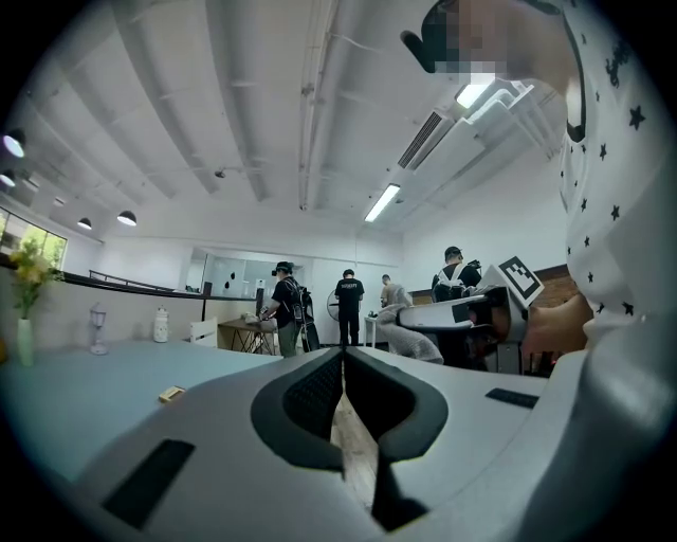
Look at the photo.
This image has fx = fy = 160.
- please estimate depth for pixel (430, 262)
Options: 3.51 m | 1.05 m | 0.58 m | 1.92 m
- 3.51 m
- the depth at pixel (350, 289)?
Options: 1.06 m | 2.98 m | 5.00 m | 1.77 m
- 2.98 m
- Checking: how far is pixel (431, 217) from my camera right now?
Options: 3.58 m | 6.17 m
- 3.58 m
- Report the depth value at pixel (244, 149).
Options: 5.03 m | 23.69 m | 2.32 m | 10.92 m
- 2.32 m
- pixel (344, 330) further from lens than pixel (415, 278)
Options: No | Yes
- No
- Compute the depth of pixel (288, 182) in camera coordinates.
Options: 6.43 m | 3.35 m
- 3.35 m
